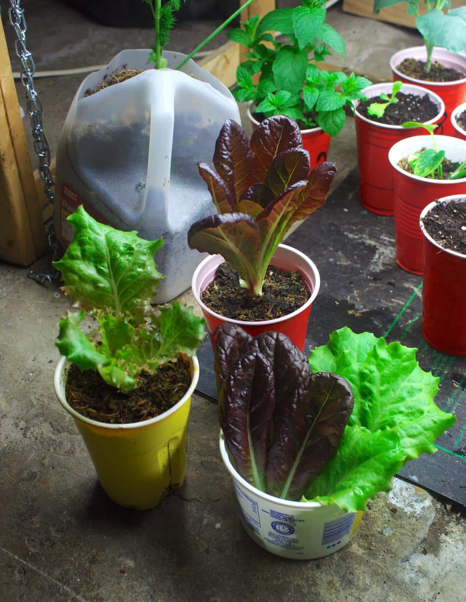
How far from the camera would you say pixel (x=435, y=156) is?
about 769 mm

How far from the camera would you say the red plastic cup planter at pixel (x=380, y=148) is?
about 864 mm

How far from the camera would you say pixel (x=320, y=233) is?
about 870 mm

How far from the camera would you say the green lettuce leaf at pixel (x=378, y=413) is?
about 562 mm

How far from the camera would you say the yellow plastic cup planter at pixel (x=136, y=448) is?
about 553 mm

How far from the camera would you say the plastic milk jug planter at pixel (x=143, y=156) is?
about 728 mm

